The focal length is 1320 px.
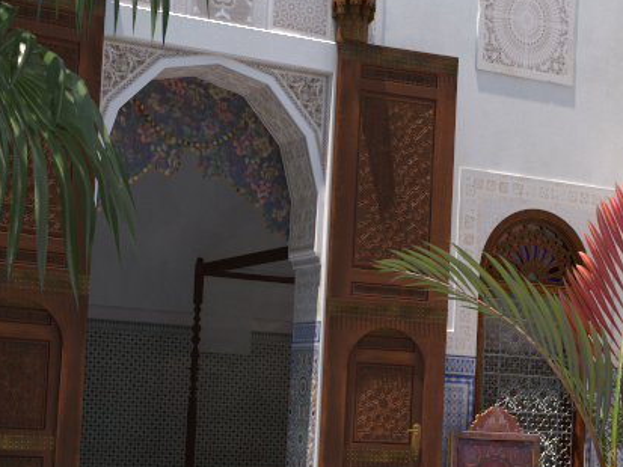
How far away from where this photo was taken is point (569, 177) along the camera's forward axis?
646cm

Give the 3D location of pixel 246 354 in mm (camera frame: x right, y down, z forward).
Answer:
(-416, 779, 8407)

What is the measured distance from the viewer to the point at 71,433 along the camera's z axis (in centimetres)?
511

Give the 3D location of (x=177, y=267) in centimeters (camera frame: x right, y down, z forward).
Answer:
(-86, 22, 845)

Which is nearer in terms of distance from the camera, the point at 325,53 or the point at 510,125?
the point at 325,53

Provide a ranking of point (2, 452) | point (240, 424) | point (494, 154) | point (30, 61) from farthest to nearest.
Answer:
point (240, 424) → point (494, 154) → point (2, 452) → point (30, 61)

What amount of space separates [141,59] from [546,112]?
205cm

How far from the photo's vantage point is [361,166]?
584 cm

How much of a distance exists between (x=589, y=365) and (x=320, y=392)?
1176 millimetres

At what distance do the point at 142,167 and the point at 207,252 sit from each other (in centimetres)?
283

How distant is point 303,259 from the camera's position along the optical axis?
19.4ft

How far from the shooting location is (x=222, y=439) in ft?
27.8

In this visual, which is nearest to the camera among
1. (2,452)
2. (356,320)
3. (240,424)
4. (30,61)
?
(30,61)

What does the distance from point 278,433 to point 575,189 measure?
3.05 meters

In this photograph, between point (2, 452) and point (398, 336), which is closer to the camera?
point (2, 452)

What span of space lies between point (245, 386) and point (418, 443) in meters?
2.92

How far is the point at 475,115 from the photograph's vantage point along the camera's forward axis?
20.5 ft

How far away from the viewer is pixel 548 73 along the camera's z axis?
6.45 m

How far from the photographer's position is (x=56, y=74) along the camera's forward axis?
3.69m

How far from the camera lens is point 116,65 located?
545cm

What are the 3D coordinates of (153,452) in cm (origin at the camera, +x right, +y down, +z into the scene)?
(-100, 139, 824)

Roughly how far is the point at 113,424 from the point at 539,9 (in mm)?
3637

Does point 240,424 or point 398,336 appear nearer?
point 398,336
